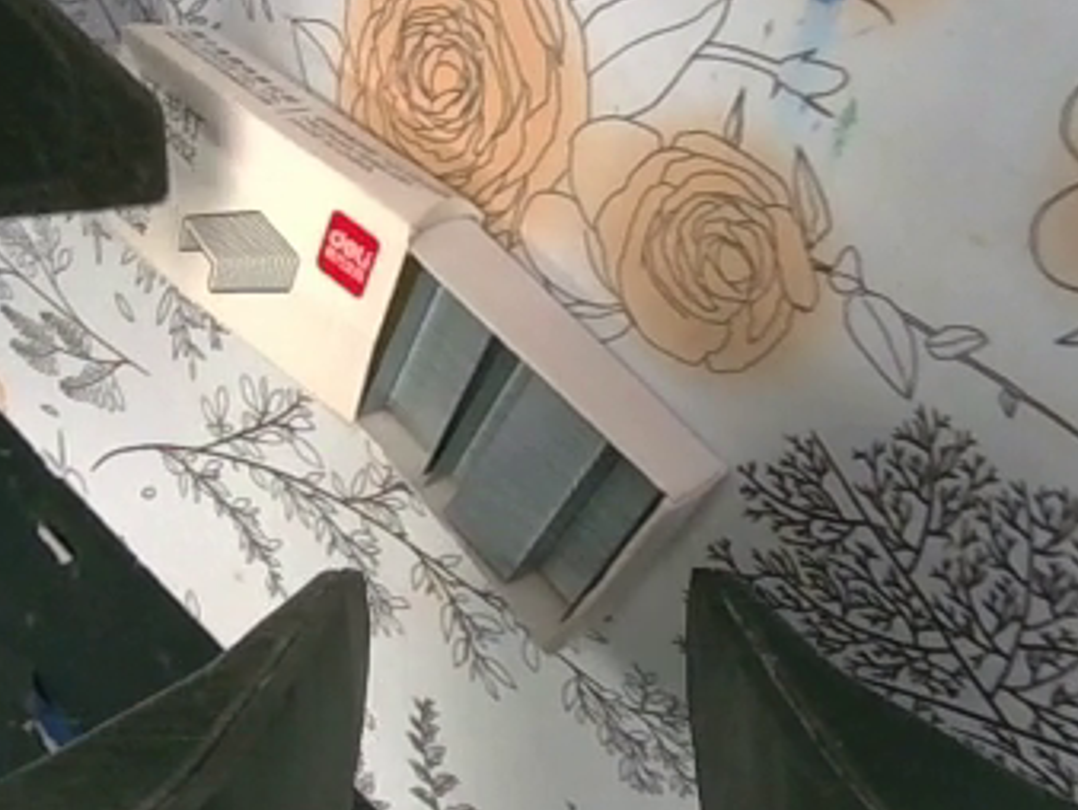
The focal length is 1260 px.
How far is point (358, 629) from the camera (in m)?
0.142
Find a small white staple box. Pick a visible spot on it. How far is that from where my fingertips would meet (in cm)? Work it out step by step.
Where the fingertips would meet: at (525, 602), depth ≈ 14.9 cm
Small white staple box: at (339, 266), depth ≈ 15.4 cm
Forward = object depth − fingertip depth = 15.4 − 14.9 = 0.5 cm
Right of the fingertips ≈ -2.3 cm
Down from the fingertips ≈ -4.1 cm
Total distance = √(forward² + right² + down²) = √(0.5² + (-2.3)² + (-4.1)²) = 4.7 cm
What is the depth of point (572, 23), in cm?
14.4
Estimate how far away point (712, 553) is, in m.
0.152
